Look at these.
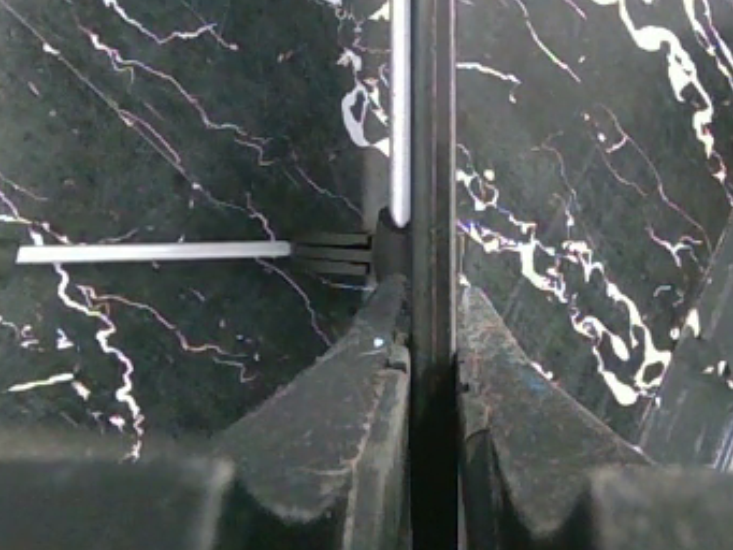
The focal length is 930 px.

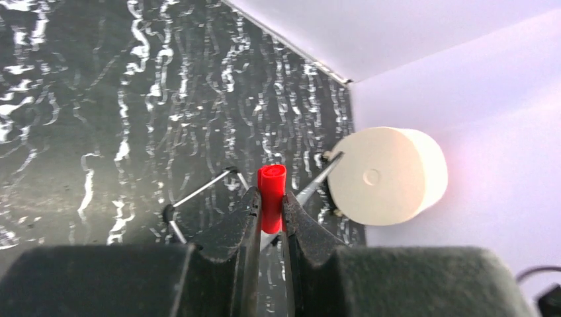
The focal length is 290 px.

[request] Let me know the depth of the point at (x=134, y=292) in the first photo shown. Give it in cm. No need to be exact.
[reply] 29 cm
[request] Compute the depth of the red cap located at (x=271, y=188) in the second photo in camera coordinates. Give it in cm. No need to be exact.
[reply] 13 cm
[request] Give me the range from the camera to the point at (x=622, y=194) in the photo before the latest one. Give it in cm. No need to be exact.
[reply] 42 cm
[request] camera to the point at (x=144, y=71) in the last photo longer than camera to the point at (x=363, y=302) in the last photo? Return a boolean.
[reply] true
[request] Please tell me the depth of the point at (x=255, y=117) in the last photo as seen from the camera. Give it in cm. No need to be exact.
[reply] 59 cm
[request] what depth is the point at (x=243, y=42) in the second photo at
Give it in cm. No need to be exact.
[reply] 61 cm
